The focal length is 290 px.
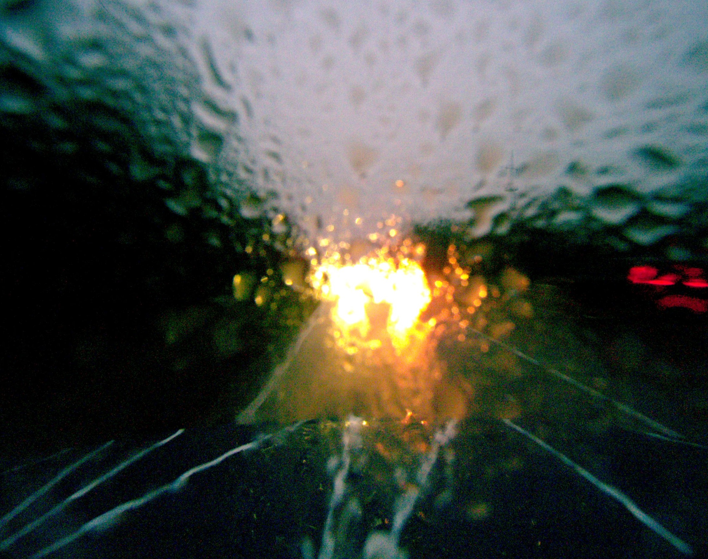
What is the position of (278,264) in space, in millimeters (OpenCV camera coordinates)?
(-7232, -1430, 27969)

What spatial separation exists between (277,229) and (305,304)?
15.6 metres

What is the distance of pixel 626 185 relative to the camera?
22807 mm

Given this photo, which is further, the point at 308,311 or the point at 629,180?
the point at 629,180

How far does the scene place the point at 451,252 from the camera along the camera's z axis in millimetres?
51932

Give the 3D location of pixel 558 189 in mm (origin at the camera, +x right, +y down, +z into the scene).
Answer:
(38726, -17185, 55168)

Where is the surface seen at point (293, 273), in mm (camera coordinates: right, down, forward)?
(-7126, -687, 33946)

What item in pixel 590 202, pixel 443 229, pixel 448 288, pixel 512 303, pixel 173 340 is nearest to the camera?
pixel 173 340

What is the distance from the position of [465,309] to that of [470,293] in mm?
5237

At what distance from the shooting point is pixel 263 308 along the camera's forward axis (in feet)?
43.8

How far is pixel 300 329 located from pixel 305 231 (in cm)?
7290

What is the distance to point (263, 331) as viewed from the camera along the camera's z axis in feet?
26.7

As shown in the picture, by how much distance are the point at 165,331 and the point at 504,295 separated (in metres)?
13.6

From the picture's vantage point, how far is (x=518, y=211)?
3105cm

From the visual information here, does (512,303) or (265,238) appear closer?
(512,303)

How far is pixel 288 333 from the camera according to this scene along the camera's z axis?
26.4 feet

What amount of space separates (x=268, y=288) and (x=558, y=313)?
60.2 ft

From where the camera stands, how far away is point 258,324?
30.6 feet

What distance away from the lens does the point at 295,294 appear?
19.0 m

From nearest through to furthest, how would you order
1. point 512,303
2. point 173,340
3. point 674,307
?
point 674,307 → point 173,340 → point 512,303

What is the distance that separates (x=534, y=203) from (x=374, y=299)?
2579 centimetres

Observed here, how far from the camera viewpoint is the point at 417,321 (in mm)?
1207

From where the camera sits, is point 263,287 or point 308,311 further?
point 263,287
